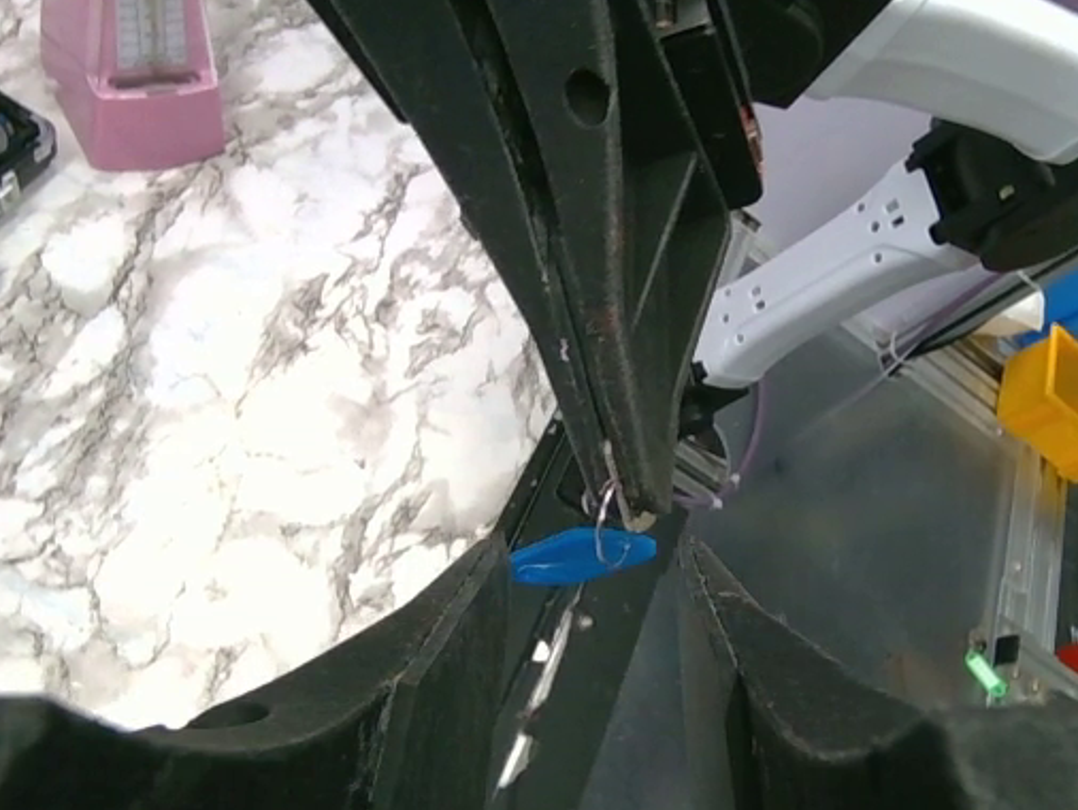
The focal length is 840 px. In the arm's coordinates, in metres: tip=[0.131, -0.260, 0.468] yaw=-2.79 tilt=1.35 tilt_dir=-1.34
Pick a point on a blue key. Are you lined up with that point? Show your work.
Blue key: at (580, 555)
Where the gripper would land if lowered vertically: (266, 764)
Offset right in the picture ≈ 0.012 m
Offset up in the picture ≈ 0.012 m
Picture right, in the arm's axes = (cos(yaw), sin(yaw)) = (cos(-2.79), sin(-2.79)) = (-0.939, -0.344)
Picture up, in the arm's axes = (-sin(yaw), cos(yaw)) = (0.344, -0.939)
Move = offset right * picture right + offset up * picture up = 0.012 * (-0.939, -0.344) + 0.012 * (0.344, -0.939) = (-0.007, -0.015) m
New position = tip + move = (0.131, -0.260) + (-0.007, -0.015) = (0.124, -0.275) m
Distance to move = sqrt((-0.007)^2 + (-0.015)^2) = 0.017 m
Lined up (within 0.02 m)? 0.017 < 0.02, so yes
